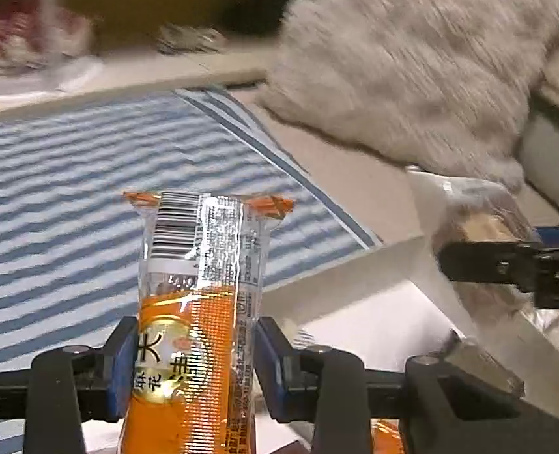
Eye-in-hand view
Q1. What's the distance between pixel [435, 313] and pixel [249, 8] in centimeters?
A1. 68.9

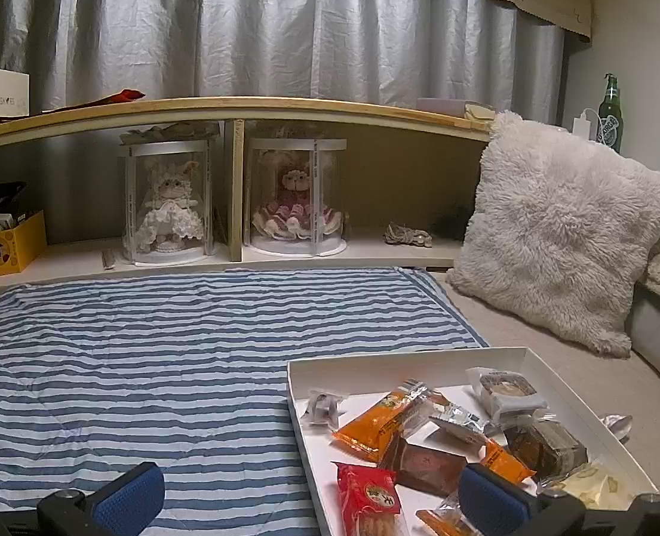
Q2. What's the distance between pixel [73, 264] and pixel [31, 47] in centimeters?
A2. 56.7

